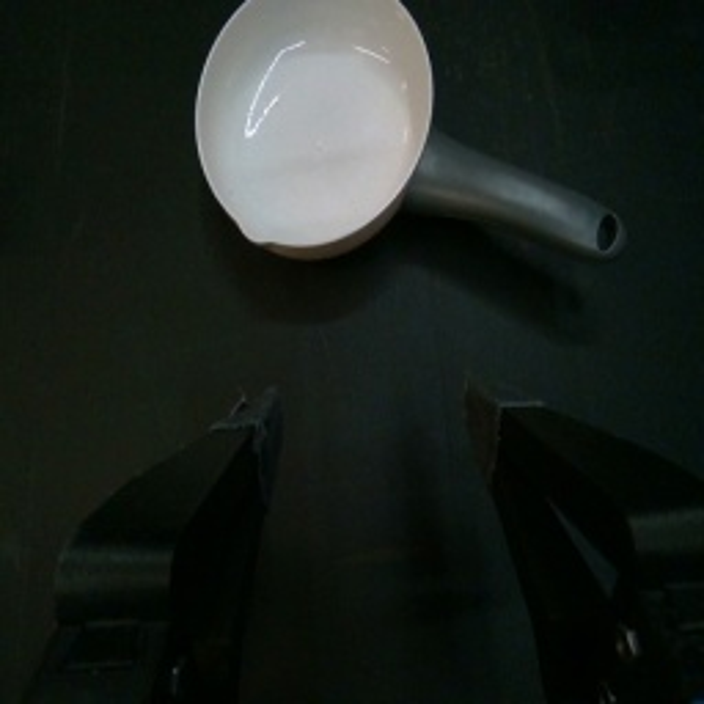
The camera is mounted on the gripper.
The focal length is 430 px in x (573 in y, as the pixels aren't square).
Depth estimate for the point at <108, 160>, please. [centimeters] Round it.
It's roughly 23cm from the lens.

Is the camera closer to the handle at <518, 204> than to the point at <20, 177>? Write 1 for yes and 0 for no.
1

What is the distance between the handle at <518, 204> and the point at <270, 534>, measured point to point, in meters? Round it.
Straight line: 0.14m.

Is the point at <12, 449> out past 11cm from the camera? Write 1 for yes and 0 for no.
1

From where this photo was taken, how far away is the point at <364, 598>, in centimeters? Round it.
Close to 17cm.

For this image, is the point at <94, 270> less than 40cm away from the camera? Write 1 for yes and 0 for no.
1

